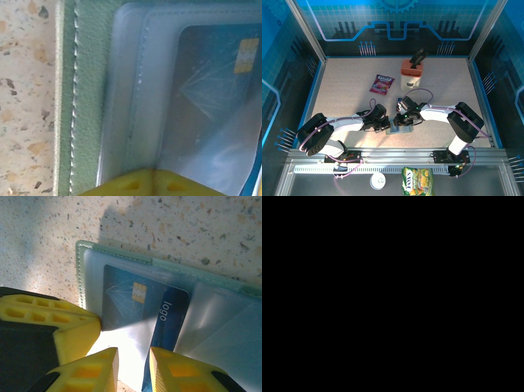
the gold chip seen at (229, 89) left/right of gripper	Right
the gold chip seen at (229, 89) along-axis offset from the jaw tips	1.7 cm
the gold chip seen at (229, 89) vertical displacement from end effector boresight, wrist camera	2.4 cm up
